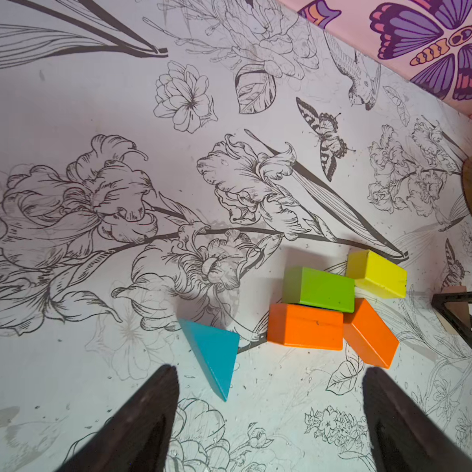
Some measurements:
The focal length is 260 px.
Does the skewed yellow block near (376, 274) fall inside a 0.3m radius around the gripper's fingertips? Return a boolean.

True

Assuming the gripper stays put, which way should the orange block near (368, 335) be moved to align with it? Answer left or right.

Left.

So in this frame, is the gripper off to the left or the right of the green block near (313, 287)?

Left.

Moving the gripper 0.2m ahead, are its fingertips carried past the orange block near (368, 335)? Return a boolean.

True

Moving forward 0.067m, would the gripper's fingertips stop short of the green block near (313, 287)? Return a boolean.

True

